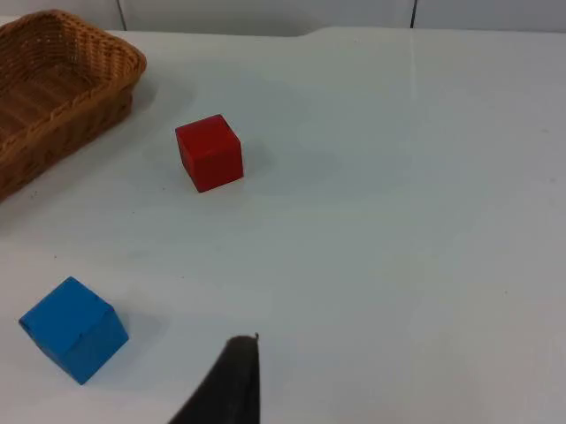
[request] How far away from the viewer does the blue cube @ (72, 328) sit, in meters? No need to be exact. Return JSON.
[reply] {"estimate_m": 0.38}
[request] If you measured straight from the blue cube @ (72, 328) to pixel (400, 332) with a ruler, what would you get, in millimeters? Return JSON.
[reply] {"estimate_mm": 247}
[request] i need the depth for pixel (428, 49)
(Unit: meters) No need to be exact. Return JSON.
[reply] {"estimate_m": 0.69}
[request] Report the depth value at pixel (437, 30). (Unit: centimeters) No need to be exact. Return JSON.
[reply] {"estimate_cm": 72}
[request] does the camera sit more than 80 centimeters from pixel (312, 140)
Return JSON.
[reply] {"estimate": false}
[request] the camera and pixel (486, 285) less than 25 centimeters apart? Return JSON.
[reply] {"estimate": false}
